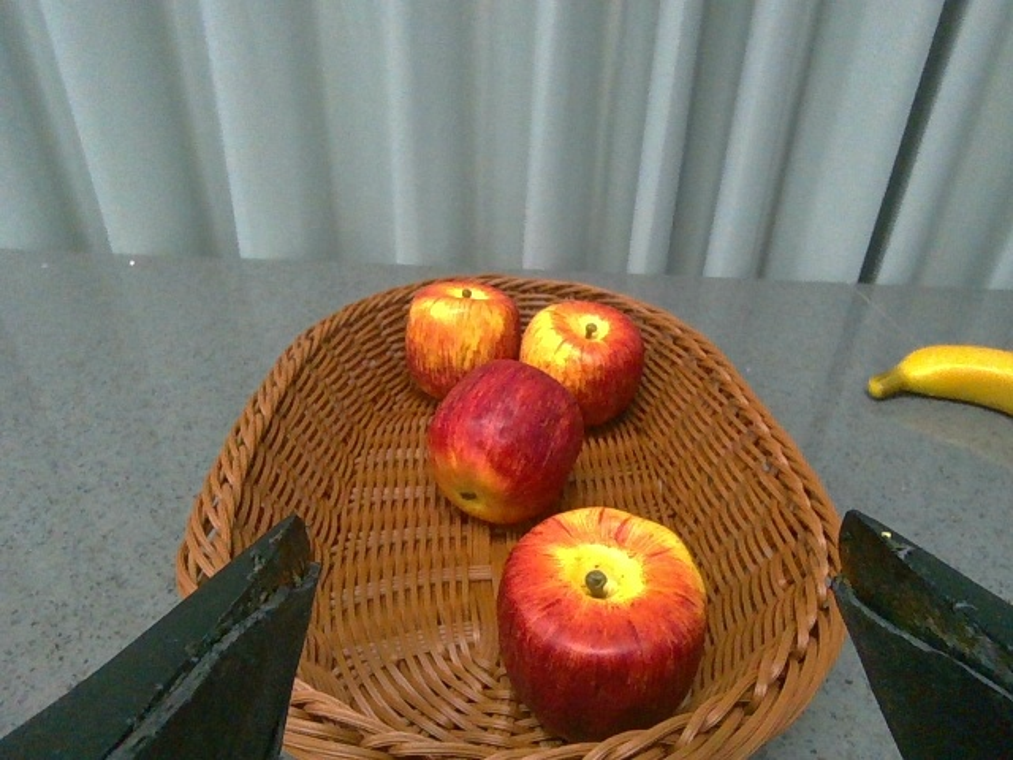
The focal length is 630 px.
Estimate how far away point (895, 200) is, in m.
0.621
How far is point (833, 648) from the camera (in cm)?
18.1
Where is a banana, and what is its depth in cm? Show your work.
Location: (958, 372)
Edges: (940, 398), (946, 346)
Apparent size = √((946 - 940)² + (398 - 346)²) = 52 px
Physical size ≈ 3.7 cm
Depth = focal length × physical size / apparent size = 630 × 3.7 / 52 = 44.8 cm
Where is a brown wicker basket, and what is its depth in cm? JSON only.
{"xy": [402, 680], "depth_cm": 22.8}
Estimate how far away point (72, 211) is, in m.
0.682
